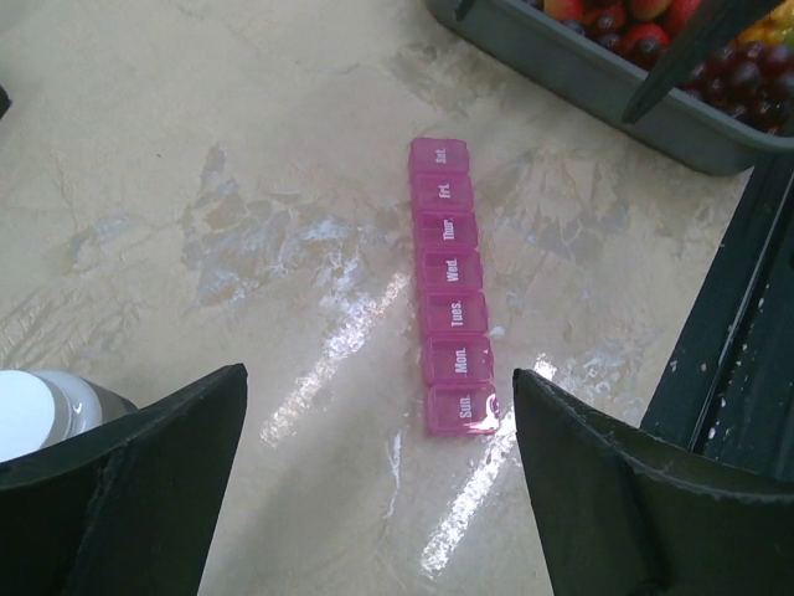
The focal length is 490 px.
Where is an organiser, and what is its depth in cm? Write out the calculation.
Pixel: (453, 309)
Edge pixels: (419, 289), (482, 283)
Size in pixels = sqrt((482 - 419)**2 + (289 - 283)**2) = 63 px
Real size ~ 4.0 cm
Distance = focal length * real size / size in pixels = 490 * 4.0 / 63 = 31.1 cm
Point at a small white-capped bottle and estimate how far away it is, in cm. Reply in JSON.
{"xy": [47, 406], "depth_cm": 18.0}
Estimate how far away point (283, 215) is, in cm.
32.1
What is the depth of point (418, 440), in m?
0.282
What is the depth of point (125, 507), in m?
0.084
